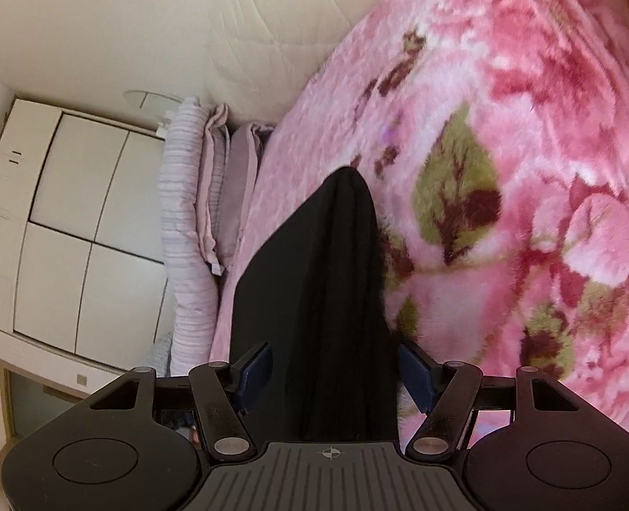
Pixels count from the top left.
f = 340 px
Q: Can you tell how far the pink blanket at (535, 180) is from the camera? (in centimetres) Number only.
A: 12.8
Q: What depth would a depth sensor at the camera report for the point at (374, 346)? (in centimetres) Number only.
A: 15.7
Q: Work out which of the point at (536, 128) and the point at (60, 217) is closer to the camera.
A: point at (536, 128)
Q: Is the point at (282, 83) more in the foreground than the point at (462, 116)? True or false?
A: False.
